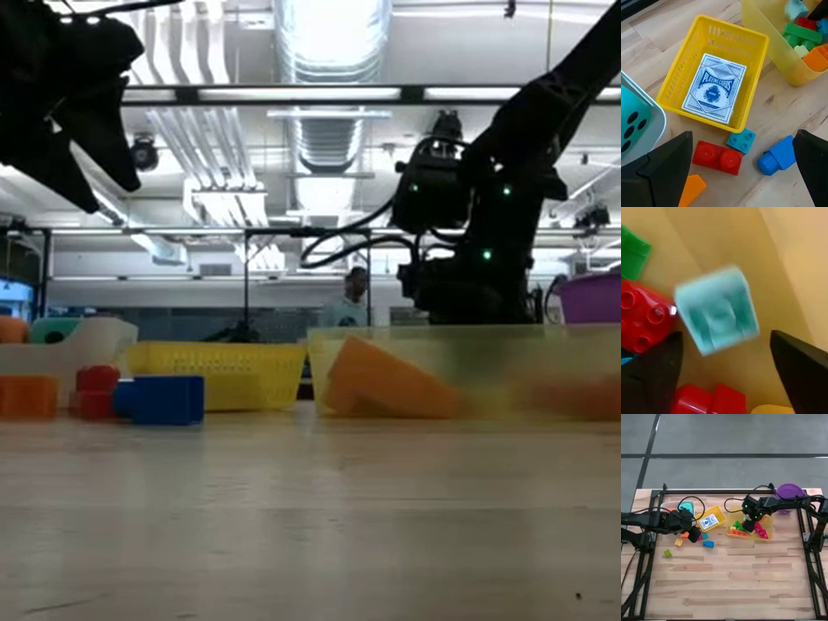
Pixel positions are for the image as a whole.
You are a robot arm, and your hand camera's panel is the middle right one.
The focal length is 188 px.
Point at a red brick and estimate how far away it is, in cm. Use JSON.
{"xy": [636, 322], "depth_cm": 9.3}
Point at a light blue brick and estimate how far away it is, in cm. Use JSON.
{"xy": [717, 310], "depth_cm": 9.0}
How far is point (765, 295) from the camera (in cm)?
11.4
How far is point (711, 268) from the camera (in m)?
0.114
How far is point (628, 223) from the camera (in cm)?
11.2
